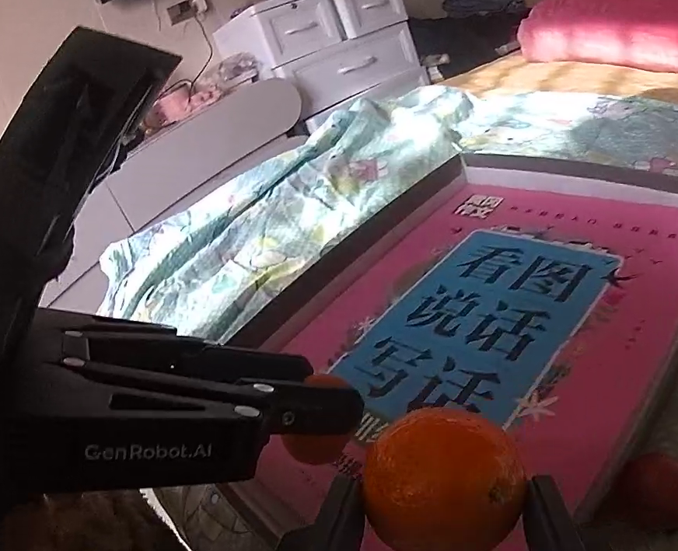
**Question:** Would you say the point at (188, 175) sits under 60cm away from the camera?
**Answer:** no

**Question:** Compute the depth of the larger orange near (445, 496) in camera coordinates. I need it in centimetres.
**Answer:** around 9.1cm

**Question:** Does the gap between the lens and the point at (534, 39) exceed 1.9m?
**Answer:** no

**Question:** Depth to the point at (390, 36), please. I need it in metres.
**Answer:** around 1.545m

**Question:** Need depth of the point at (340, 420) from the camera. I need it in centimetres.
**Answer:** around 18.5cm

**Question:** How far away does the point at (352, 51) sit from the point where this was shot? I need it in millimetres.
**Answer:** around 1482mm

